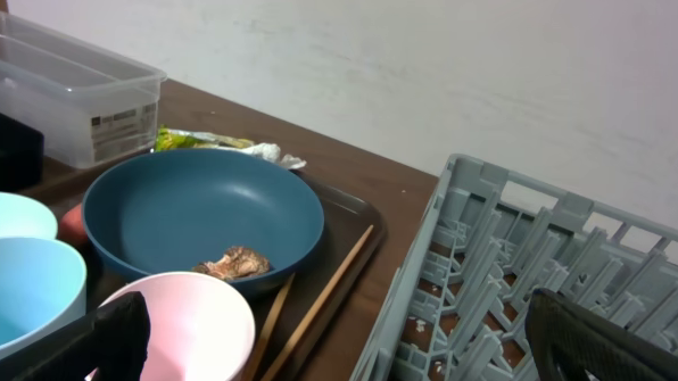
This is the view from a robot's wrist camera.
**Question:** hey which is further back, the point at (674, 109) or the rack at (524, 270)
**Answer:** the point at (674, 109)

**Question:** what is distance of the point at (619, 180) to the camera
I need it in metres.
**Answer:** 0.53 m

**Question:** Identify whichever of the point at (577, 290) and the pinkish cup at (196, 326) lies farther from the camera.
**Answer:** the point at (577, 290)

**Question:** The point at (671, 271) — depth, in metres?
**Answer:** 0.39 m

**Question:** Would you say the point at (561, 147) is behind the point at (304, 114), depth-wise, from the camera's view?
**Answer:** no

